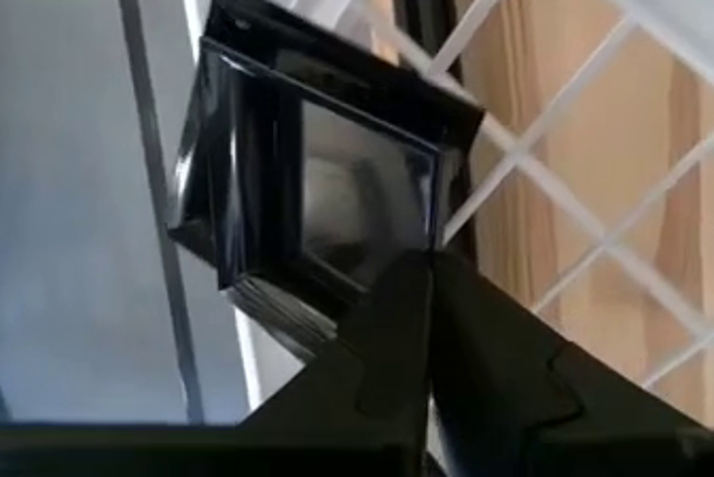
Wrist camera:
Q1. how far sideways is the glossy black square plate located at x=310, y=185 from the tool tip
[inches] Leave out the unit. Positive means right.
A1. -0.9

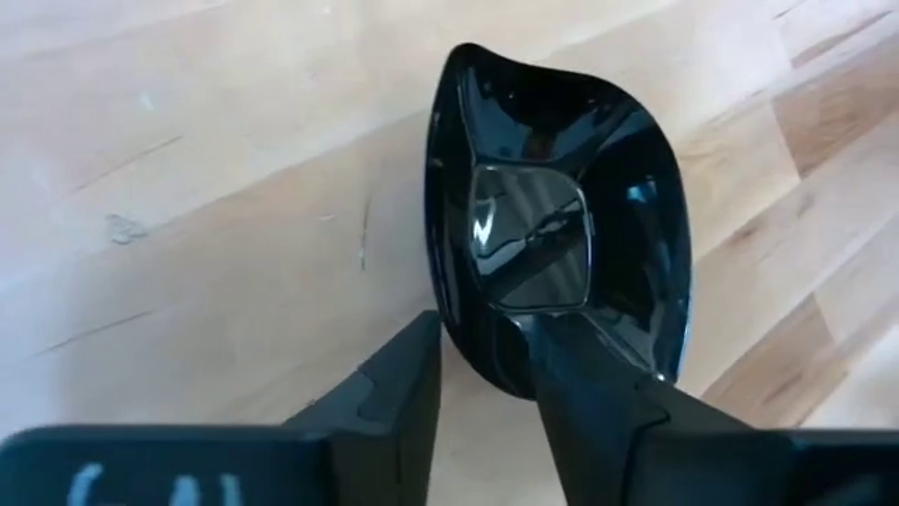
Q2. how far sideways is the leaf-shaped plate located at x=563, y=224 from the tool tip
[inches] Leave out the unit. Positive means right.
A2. 0.6

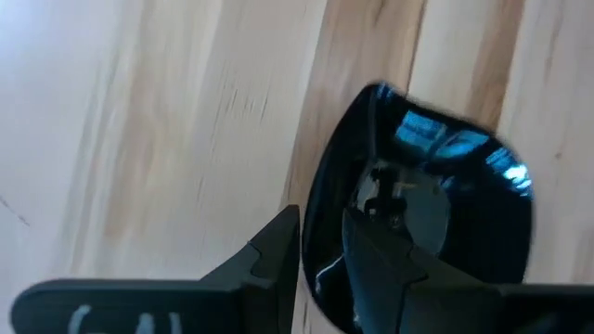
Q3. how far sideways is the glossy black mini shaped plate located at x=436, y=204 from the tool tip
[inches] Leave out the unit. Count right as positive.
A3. 1.7

